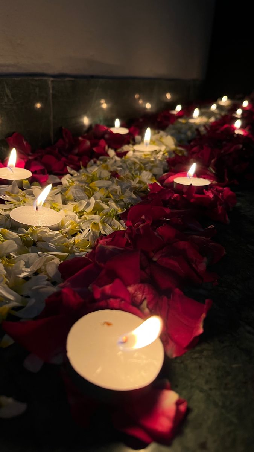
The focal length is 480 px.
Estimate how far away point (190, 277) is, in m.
0.249
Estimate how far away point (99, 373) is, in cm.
17.3
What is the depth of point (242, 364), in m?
0.202
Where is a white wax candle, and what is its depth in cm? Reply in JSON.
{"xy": [109, 353], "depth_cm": 18.3}
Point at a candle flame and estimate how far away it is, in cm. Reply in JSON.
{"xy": [142, 334], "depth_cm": 18.6}
